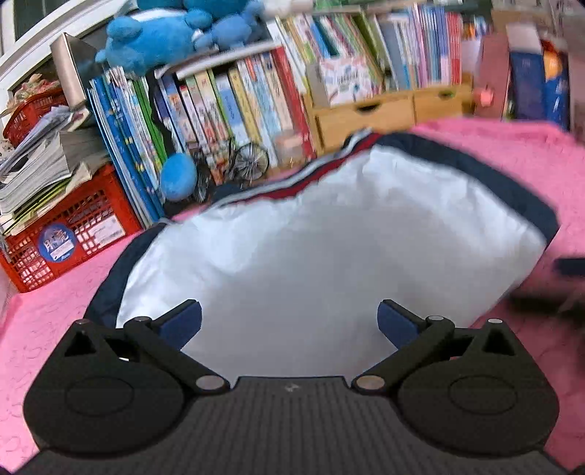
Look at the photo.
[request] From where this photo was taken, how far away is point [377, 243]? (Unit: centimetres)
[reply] approximately 21.1 cm
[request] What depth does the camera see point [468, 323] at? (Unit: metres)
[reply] approximately 0.142 m
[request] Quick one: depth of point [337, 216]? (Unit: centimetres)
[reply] approximately 24.6 cm
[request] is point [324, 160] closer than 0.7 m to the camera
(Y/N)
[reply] Y
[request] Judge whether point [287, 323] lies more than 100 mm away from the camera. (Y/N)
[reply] Y
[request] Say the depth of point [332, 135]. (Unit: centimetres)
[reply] approximately 48.2 cm
